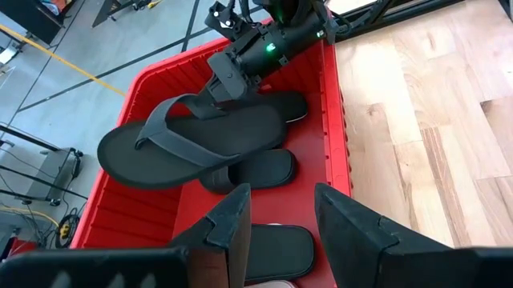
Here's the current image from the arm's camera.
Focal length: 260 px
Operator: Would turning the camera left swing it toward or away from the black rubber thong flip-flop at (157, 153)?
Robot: toward
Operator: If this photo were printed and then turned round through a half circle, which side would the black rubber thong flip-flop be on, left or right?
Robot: right
